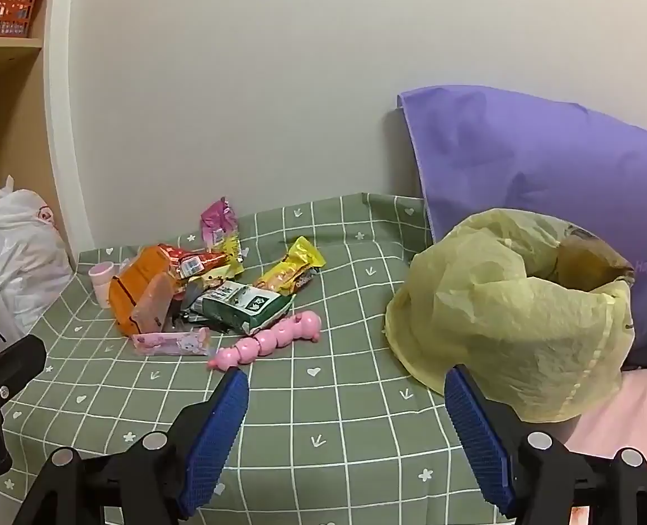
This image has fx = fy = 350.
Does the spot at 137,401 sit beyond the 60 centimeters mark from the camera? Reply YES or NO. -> NO
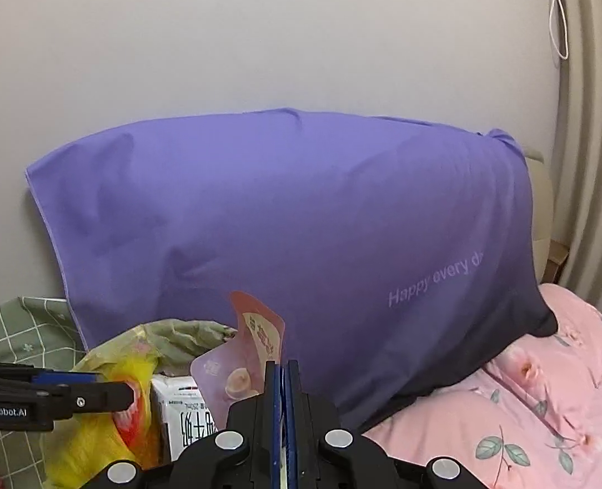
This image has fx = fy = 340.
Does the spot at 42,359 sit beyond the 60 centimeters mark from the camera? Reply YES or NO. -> NO
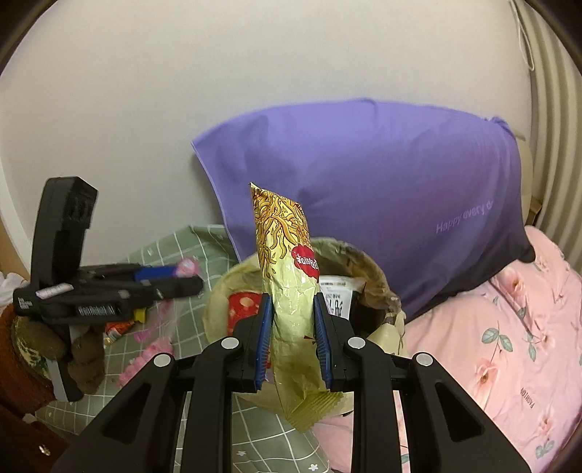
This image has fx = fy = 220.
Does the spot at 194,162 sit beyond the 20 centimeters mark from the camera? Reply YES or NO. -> YES
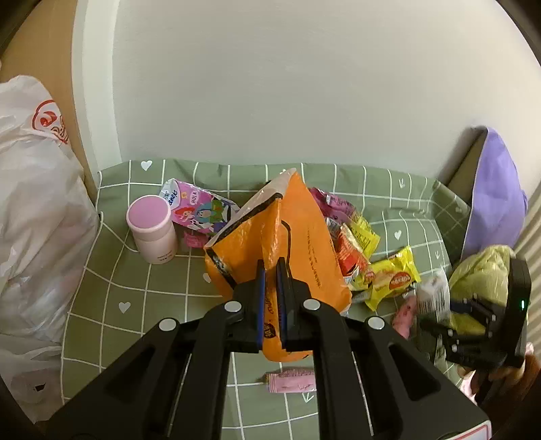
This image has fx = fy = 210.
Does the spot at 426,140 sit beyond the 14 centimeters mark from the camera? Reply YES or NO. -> YES
